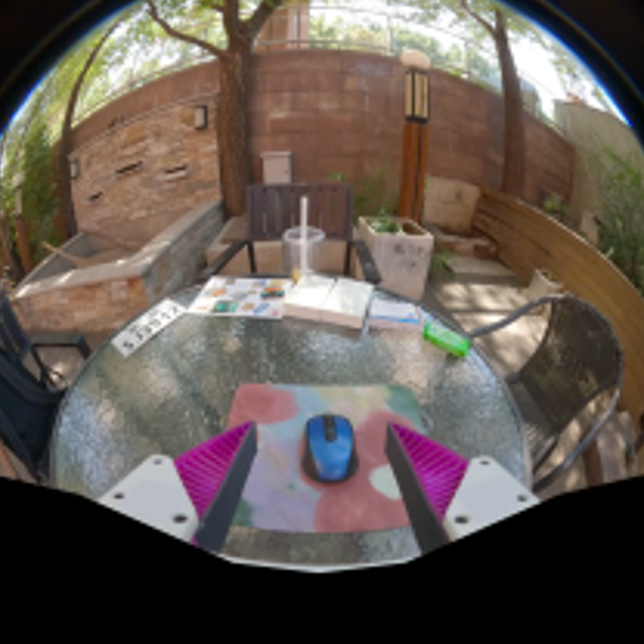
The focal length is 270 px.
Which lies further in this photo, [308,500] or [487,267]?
[487,267]

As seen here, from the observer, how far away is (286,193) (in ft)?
3.614

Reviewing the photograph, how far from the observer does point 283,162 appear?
8.646ft

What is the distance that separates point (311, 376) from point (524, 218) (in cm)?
301.7

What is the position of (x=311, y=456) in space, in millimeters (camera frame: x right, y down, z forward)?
(-12, 146, 269)

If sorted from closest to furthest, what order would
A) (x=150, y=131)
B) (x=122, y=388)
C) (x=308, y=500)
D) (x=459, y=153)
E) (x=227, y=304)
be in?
(x=308, y=500), (x=122, y=388), (x=227, y=304), (x=150, y=131), (x=459, y=153)

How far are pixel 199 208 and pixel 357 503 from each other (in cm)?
295.5

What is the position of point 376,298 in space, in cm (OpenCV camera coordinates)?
(11.2, -4.9, 55.4)

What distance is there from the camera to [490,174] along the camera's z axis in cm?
280.9

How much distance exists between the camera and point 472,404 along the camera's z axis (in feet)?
1.158

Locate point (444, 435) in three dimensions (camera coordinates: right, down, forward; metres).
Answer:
(0.165, 0.151, 0.315)

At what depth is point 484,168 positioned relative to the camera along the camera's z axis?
108.93 inches

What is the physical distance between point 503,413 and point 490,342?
4.925 feet

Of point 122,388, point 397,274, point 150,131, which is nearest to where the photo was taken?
point 122,388

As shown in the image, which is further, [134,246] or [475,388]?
[134,246]

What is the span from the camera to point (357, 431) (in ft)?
1.064

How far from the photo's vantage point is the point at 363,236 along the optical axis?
183.6 cm

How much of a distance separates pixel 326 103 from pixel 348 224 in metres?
2.432

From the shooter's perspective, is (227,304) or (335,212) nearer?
(227,304)

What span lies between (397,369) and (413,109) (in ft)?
6.927

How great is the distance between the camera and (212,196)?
2754 mm

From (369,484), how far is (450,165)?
3.748 metres

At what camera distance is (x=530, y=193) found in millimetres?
2808
